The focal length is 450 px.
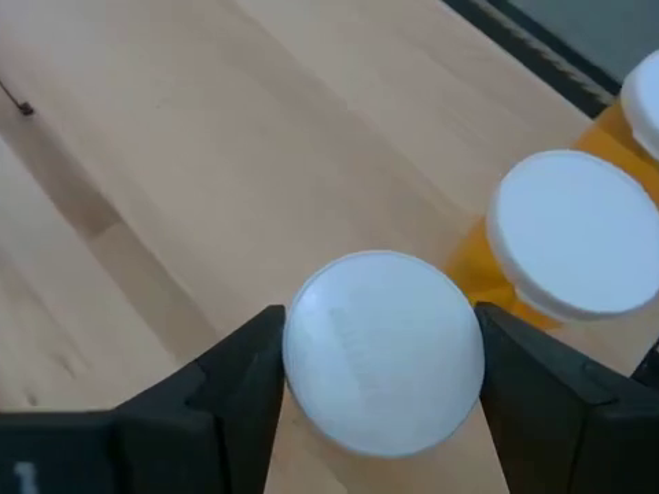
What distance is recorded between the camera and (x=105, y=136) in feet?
0.610

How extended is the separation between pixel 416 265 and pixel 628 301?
2.00 inches

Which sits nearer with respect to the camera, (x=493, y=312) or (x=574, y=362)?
(x=574, y=362)

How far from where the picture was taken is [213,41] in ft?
0.689

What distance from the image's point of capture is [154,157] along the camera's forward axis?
0.184 metres

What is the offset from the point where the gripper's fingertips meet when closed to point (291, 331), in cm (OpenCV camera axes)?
(-1.9, 0.0, -1.1)

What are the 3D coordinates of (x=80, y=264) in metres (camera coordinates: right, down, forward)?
(-0.177, 0.012, 0.314)

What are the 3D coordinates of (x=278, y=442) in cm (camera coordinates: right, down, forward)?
(-3.3, 12.4, 28.1)

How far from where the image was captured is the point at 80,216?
32.8 centimetres

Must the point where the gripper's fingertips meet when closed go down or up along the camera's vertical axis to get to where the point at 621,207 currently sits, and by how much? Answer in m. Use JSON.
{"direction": "up", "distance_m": 0.029}

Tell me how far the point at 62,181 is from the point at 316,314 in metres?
0.318

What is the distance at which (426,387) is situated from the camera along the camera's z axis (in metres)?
0.093

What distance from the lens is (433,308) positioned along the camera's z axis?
0.326ft

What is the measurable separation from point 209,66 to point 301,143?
59mm

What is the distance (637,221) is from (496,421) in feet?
0.213

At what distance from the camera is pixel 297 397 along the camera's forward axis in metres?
0.095

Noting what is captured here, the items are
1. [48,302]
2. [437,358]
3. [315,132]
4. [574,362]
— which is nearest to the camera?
[574,362]

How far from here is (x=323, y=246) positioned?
0.575ft

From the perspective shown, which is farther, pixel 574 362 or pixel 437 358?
pixel 437 358

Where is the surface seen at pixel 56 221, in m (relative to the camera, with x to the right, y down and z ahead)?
(-0.200, -0.019, 0.324)

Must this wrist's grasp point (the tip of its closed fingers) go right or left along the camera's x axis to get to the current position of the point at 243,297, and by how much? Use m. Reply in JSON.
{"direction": "left", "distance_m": 0.042}

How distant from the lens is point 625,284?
10.5 cm

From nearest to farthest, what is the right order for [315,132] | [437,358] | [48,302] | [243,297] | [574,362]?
[574,362], [437,358], [243,297], [315,132], [48,302]

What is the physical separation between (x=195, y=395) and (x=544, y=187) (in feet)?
0.317

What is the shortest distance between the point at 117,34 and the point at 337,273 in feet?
0.591

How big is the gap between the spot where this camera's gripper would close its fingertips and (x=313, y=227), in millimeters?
76

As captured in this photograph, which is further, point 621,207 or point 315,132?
point 315,132
